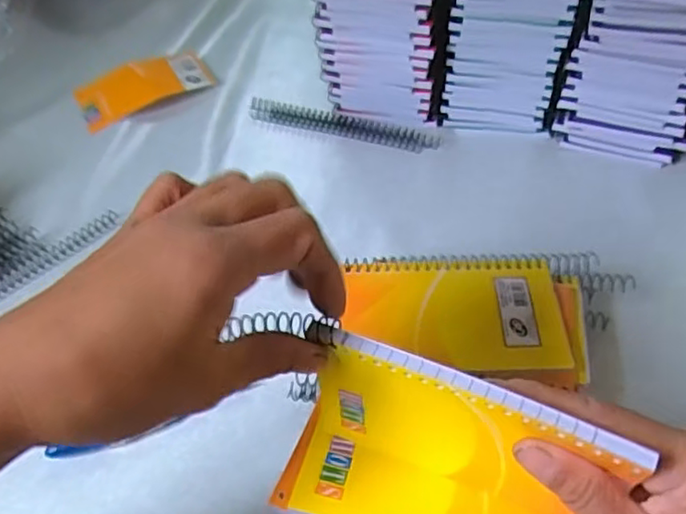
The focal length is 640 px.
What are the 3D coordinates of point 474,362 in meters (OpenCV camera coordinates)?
(0.073, 0.059, 0.356)

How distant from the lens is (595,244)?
476mm

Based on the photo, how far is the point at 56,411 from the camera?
0.192 meters

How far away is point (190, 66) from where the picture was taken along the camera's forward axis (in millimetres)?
644

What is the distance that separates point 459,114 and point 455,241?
138 millimetres

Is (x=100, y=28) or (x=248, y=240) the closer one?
(x=248, y=240)

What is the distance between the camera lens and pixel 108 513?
36.4 cm

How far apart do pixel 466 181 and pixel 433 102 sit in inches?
3.12

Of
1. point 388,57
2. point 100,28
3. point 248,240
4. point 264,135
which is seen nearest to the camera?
point 248,240

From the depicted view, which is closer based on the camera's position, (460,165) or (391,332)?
(391,332)

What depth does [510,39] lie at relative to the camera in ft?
1.620

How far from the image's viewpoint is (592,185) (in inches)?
20.01

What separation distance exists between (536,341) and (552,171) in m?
0.208

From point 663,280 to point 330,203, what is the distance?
249 millimetres

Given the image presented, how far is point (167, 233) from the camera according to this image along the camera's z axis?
0.688 feet

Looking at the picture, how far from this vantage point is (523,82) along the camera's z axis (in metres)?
0.518

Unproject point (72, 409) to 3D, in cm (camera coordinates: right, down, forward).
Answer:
(-8.2, 4.7, 19.4)

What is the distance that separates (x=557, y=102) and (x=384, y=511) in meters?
0.372

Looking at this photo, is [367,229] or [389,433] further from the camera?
[367,229]

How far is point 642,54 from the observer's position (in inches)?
18.35

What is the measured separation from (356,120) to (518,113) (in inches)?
5.61

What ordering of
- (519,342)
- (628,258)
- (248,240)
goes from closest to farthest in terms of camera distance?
(248,240), (519,342), (628,258)

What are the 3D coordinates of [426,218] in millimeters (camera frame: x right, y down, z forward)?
(66, -30, 497)
